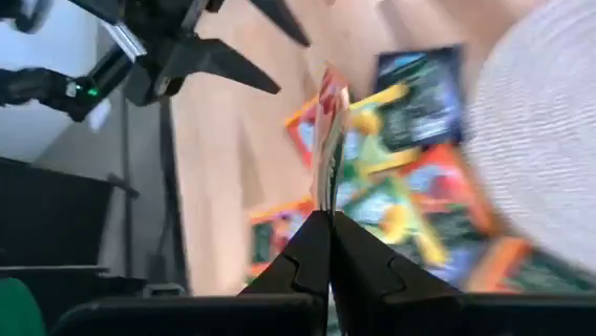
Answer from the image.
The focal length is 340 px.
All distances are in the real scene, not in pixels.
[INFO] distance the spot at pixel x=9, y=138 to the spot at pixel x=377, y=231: 3044 mm
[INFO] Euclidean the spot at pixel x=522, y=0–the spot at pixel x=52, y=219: 2179 mm
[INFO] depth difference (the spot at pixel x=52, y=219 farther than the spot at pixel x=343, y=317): 1720 mm
